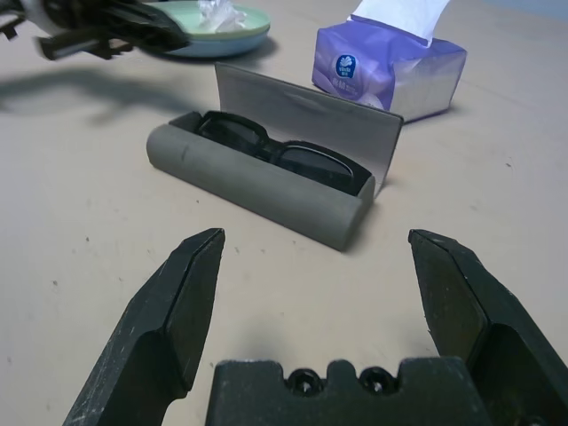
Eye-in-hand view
The distance from the camera to pixel (374,342) is 160 mm.
The z-distance from the camera to pixel (104,251) is 185 mm.
Pixel (377,351) sits 157 mm from the camera.
The camera is separated from pixel (303,345) by 156 mm.
As far as I can tell, pixel (216,87) is 362 mm from the camera.
The camera sees pixel (113,207) at a depth of 211 mm.
Pixel (229,226) appears at a camera distance of 208 mm.
The segment joining pixel (229,226) and pixel (377,351) has a length of 105 mm.
